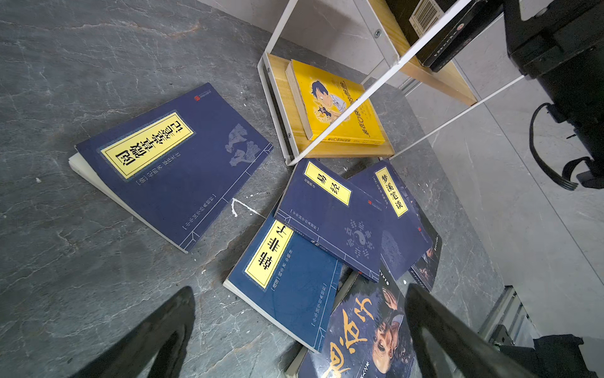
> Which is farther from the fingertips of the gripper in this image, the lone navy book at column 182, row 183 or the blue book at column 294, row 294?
The lone navy book
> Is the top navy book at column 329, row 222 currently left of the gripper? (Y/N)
N
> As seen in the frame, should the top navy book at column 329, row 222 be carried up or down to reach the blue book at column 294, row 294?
Down
